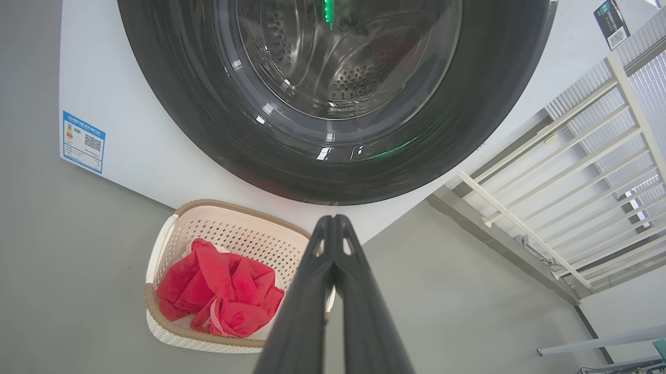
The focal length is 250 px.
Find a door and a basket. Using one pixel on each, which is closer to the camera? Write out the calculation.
Door: pixel (234, 139), depth ~ 39.2 cm
Basket: pixel (229, 228), depth ~ 48.8 cm
Depths: 39.2 < 48.8
Closer to the camera: door
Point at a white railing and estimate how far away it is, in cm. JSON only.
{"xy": [572, 172], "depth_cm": 143.5}
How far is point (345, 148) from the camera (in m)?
0.423
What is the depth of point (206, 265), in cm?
41.0
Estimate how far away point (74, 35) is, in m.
0.303
